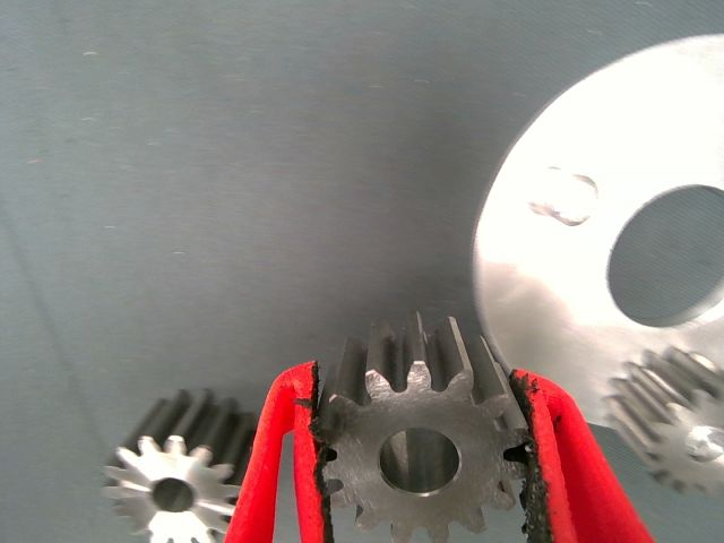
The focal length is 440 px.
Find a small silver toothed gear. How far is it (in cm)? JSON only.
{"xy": [421, 413], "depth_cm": 7.8}
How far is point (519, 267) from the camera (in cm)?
15.7
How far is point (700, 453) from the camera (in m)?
0.145
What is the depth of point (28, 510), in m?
0.203
